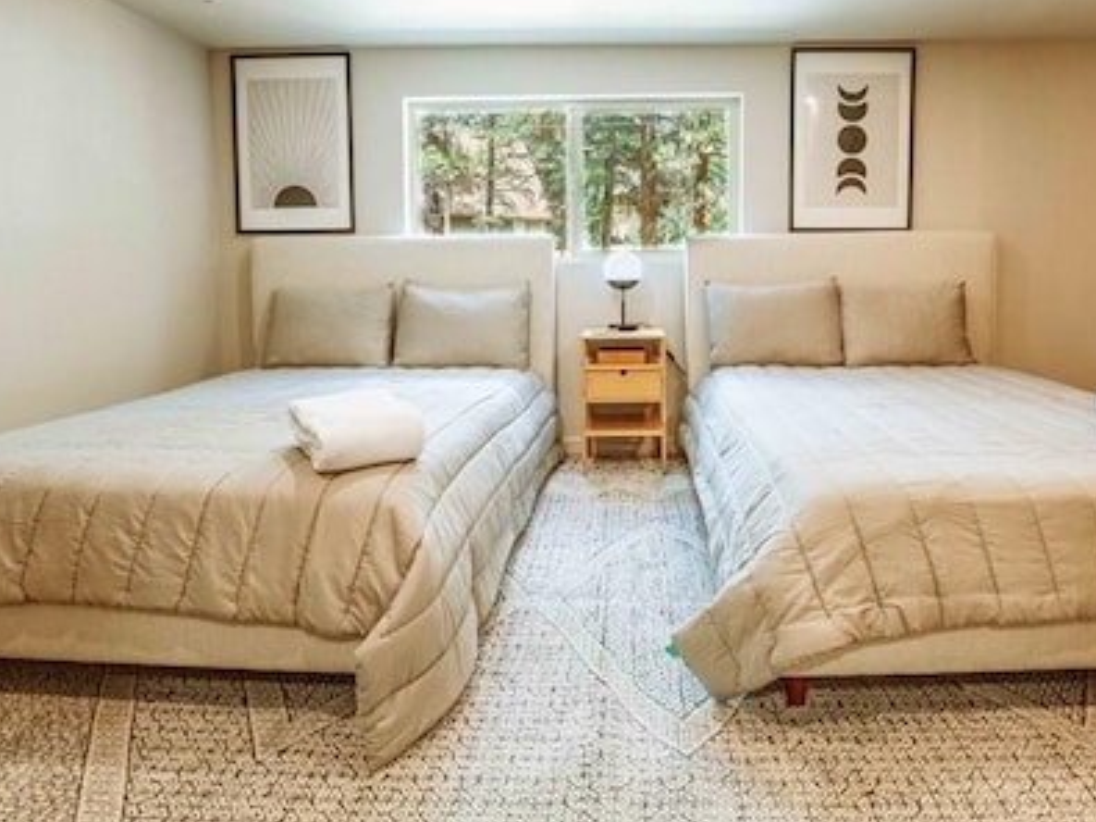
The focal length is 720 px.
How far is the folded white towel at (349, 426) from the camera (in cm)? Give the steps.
Opposite edges: (296, 440), (425, 419)
True span ≈ 32.9 cm
Apparent span = sqrt((425 - 296)^2 + (440 - 419)^2) = 131 px
Depth = focal length * true span / apparent span = 720 * 32.9 / 131 = 180.8 cm
